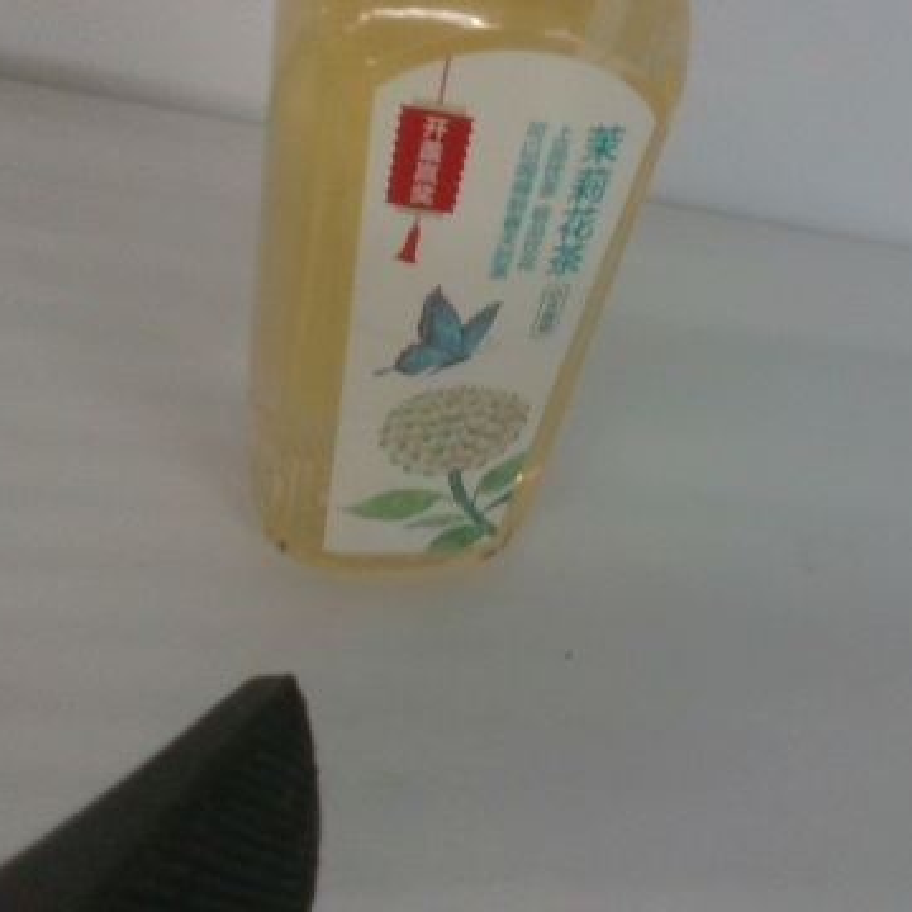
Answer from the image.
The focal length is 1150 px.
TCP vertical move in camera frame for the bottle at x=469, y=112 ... up
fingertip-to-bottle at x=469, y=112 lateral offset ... 28 millimetres left
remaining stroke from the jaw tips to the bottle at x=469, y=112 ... 84 millimetres
